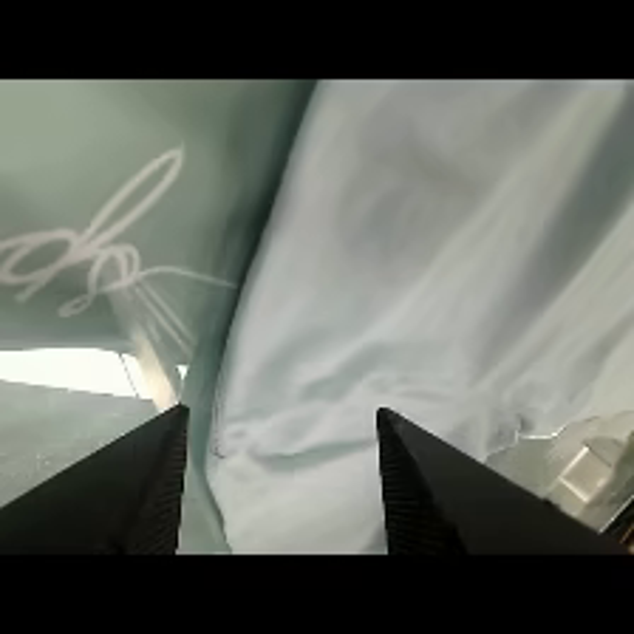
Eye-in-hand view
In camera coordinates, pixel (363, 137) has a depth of 7 inches.
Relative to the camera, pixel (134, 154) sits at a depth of 6 inches.
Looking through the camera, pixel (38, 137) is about 5 inches away.
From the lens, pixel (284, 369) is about 9 inches away.
